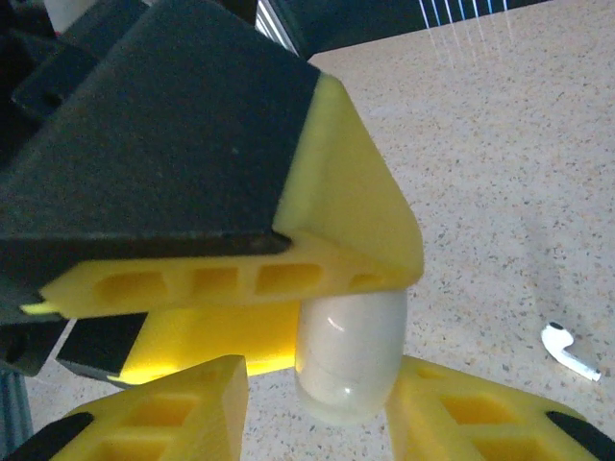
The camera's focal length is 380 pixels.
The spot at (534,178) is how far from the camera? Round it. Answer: The spot at (534,178) sits about 28 cm away.
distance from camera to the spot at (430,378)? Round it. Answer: I'd estimate 8 cm.
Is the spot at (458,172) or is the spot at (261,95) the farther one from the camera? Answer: It would be the spot at (458,172).
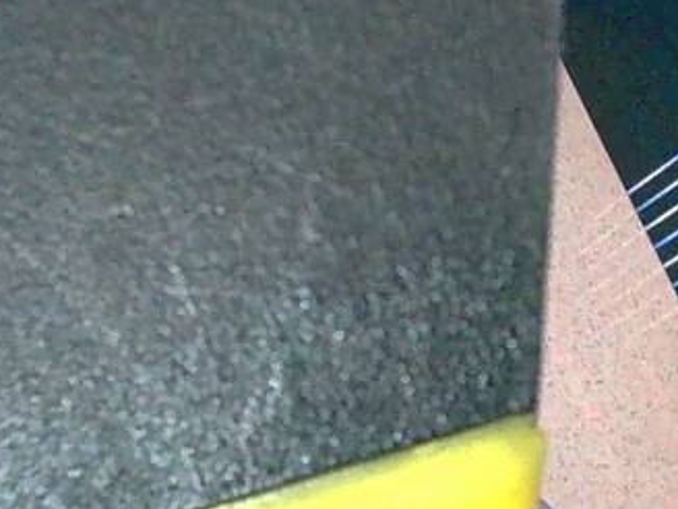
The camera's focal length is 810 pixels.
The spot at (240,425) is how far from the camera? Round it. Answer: The spot at (240,425) sits about 5 cm away.
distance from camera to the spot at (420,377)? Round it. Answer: I'd estimate 5 cm.
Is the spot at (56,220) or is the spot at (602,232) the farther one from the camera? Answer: It would be the spot at (602,232).
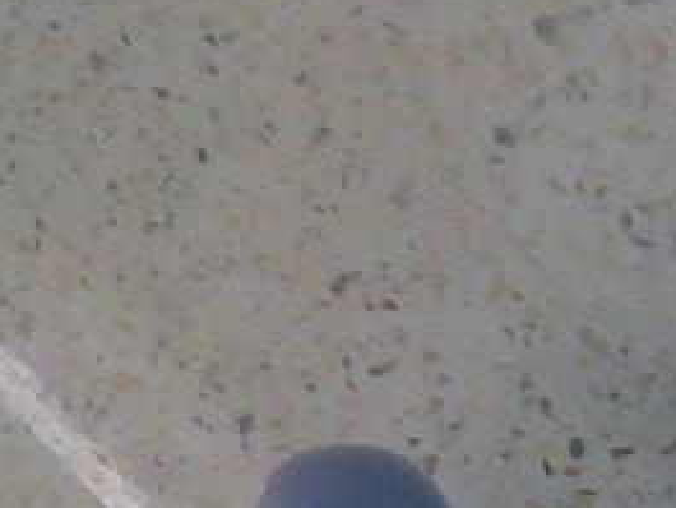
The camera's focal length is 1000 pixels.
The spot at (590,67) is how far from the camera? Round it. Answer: The spot at (590,67) sits about 16 cm away.
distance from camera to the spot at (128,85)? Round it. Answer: I'd estimate 19 cm.
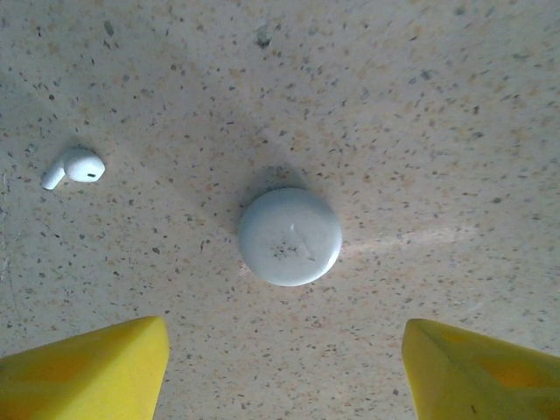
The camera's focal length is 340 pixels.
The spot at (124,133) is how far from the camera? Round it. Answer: The spot at (124,133) sits about 16 cm away.
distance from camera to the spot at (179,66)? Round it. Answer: I'd estimate 15 cm.
